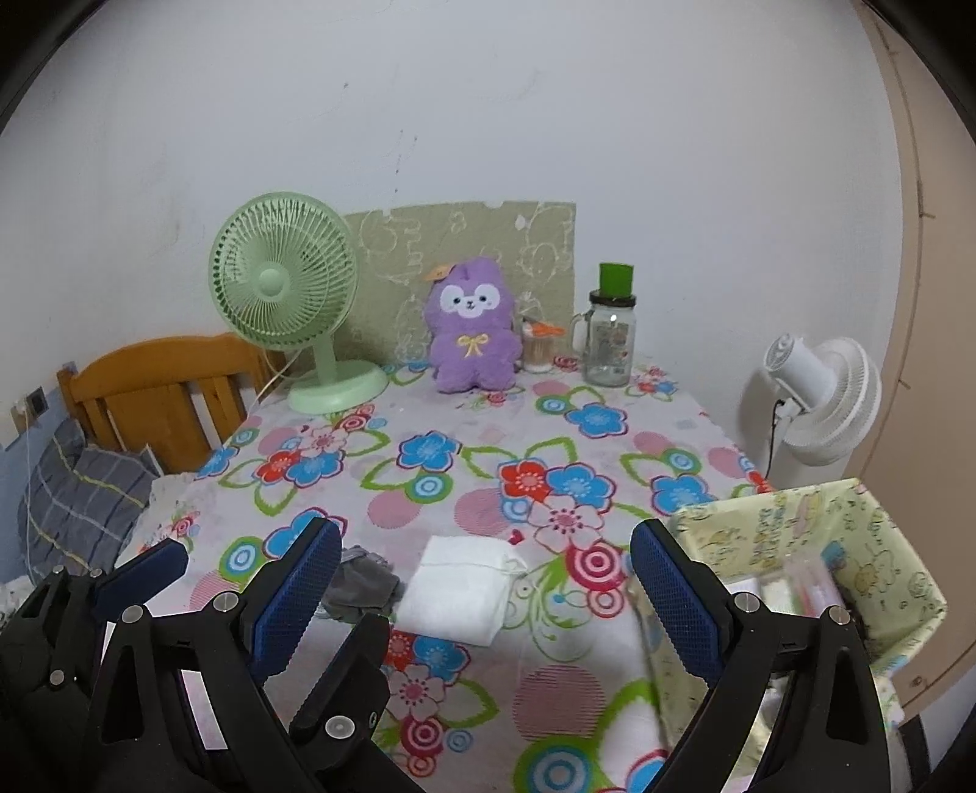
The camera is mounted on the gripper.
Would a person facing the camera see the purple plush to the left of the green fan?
Yes
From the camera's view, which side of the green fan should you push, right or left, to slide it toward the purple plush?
Left
